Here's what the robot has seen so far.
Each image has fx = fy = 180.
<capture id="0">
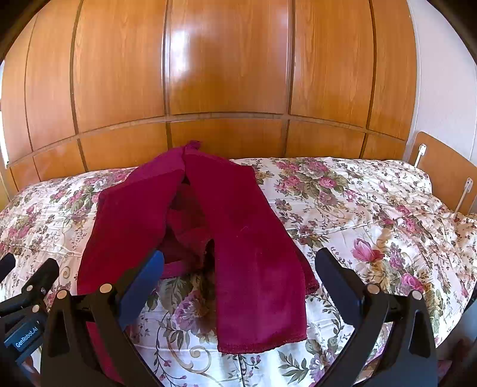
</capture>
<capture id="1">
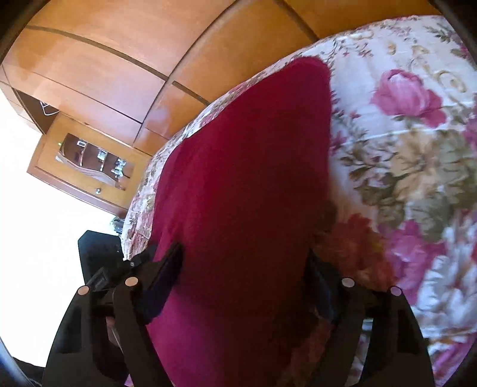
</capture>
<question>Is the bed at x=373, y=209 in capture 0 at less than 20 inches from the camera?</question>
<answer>yes</answer>
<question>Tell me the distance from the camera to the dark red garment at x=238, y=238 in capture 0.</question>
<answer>9 inches</answer>
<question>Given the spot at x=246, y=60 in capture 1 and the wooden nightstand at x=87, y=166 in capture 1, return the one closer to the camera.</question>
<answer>the spot at x=246, y=60 in capture 1</answer>
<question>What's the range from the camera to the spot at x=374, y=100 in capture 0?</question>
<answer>21 inches</answer>
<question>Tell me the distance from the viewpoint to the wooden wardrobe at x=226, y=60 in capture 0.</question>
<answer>17 inches</answer>
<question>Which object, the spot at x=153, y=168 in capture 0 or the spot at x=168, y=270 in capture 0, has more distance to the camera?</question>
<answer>the spot at x=153, y=168 in capture 0</answer>
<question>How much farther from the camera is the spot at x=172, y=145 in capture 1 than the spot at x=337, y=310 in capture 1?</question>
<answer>21 inches</answer>
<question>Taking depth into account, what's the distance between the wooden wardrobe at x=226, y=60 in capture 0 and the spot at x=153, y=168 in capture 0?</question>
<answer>15 inches</answer>
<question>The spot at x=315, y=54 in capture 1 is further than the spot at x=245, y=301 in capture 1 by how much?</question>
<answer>3 inches</answer>
